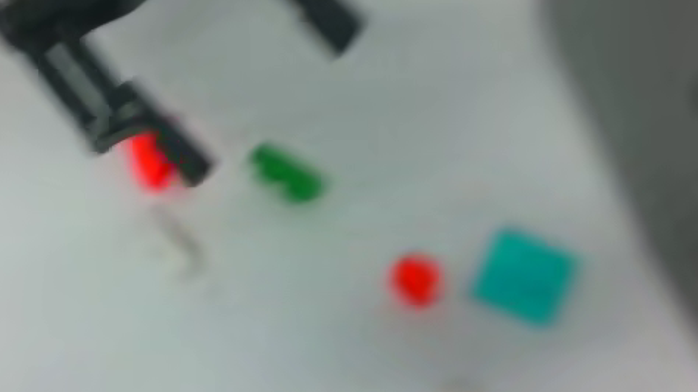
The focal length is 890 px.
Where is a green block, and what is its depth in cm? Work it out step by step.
Location: (301, 183)
Edge pixels: (252, 152), (317, 195)
Apparent size = √((317 - 252)² + (195 - 152)²) = 78 px
Physical size ≈ 3.6 cm
Depth = focal length · physical size / apparent size = 890 · 3.6 / 78 = 41.1 cm
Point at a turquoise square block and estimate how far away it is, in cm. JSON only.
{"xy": [526, 277], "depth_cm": 36.8}
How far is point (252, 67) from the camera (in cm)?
42.9
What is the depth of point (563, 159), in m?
0.39
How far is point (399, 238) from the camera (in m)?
0.38
